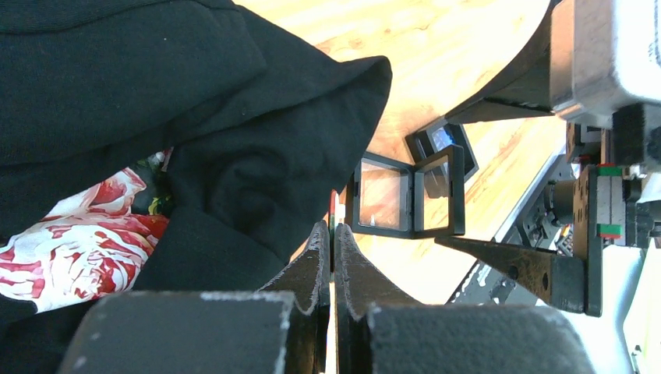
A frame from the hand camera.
The spot at pixel (x=86, y=194) and the spot at pixel (x=0, y=241): which is further from the camera? Return JSON. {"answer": "spot at pixel (x=86, y=194)"}
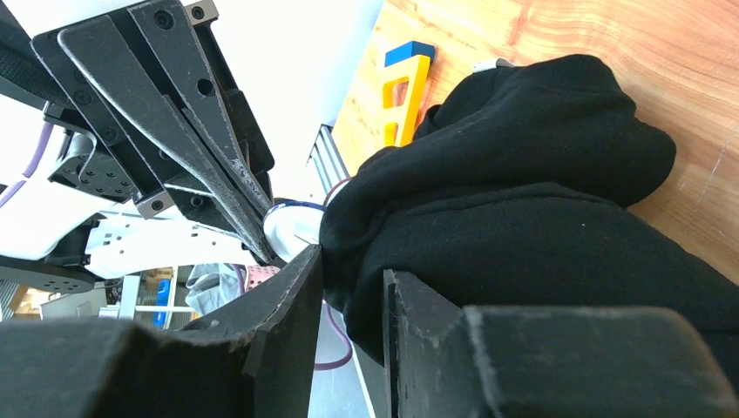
The spot at pixel (x=73, y=279) and the spot at pixel (x=519, y=174): which is further from the camera? Return JSON. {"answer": "spot at pixel (x=73, y=279)"}
